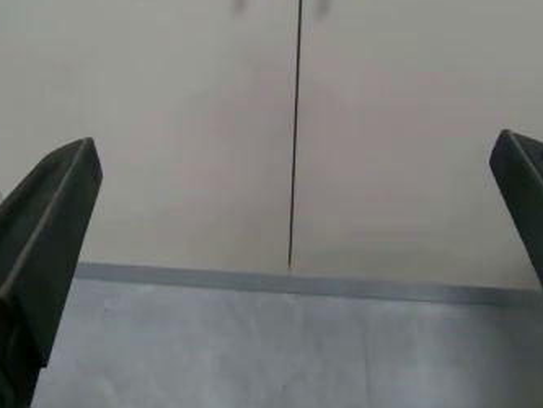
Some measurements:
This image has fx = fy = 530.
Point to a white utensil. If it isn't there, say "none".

none

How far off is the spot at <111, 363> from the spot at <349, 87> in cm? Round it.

54 centimeters

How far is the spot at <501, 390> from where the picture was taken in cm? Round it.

76 centimeters

